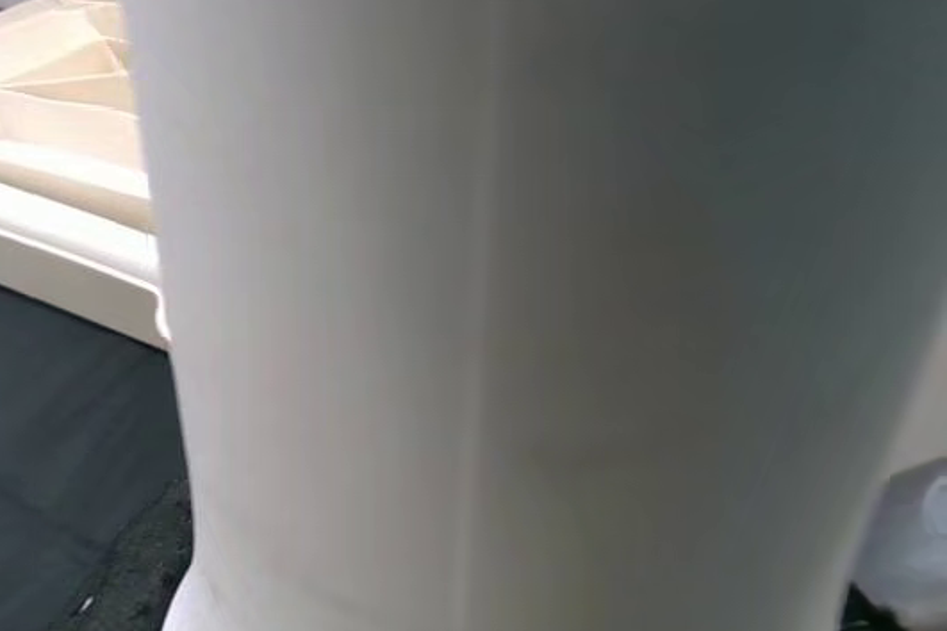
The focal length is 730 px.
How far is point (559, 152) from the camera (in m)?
0.04
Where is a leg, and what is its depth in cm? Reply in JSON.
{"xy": [519, 425], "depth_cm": 4.9}
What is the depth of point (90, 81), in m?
0.47
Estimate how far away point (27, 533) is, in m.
0.24
